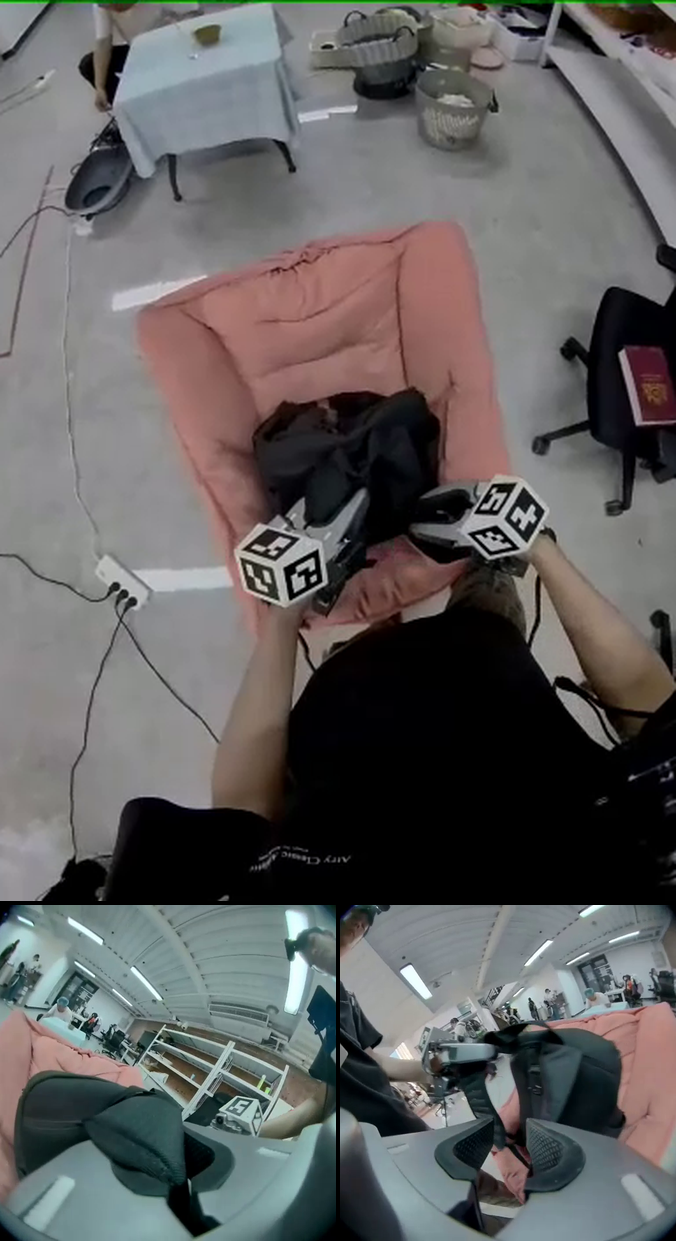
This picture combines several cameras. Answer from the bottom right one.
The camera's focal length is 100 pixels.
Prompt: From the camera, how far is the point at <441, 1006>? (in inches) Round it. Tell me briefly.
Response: The point at <441, 1006> sits 111 in from the camera.

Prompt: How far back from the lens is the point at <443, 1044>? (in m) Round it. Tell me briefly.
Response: The estimated depth of the point at <443, 1044> from the camera is 0.17 m.

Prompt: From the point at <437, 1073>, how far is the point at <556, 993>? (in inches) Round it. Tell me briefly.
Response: The point at <437, 1073> and the point at <556, 993> are 219 in apart.

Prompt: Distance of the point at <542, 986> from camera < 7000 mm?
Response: yes

